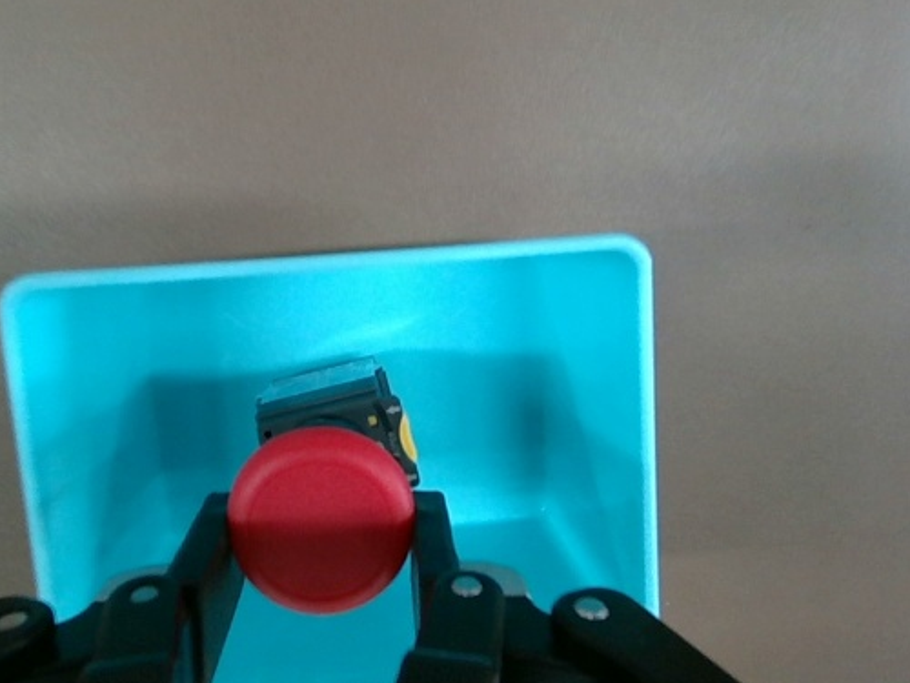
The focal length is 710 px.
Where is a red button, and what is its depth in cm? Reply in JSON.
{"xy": [321, 499], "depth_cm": 14.1}
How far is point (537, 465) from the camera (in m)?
0.23
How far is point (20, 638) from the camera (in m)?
0.10
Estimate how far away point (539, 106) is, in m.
0.22
